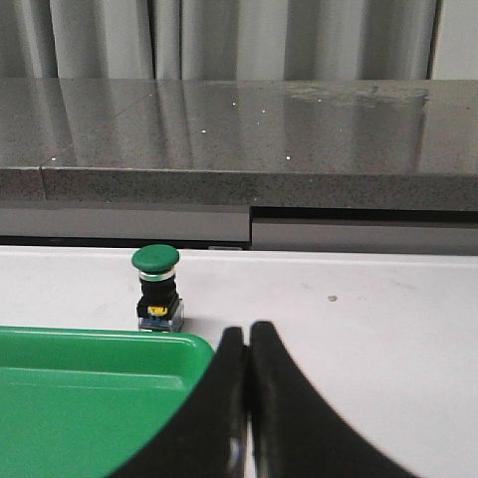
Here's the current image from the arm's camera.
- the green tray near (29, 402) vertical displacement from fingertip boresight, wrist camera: down 17 centimetres
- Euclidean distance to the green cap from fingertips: 28 centimetres
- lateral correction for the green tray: left
